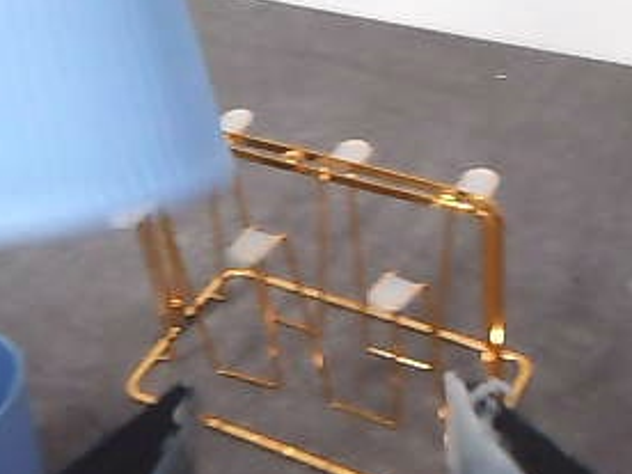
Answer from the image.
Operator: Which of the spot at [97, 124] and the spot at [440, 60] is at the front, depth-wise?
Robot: The spot at [97, 124]
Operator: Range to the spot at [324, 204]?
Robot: 76.0 centimetres
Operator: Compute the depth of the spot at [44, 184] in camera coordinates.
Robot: 25.7 centimetres
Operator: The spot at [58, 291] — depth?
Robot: 72.8 centimetres
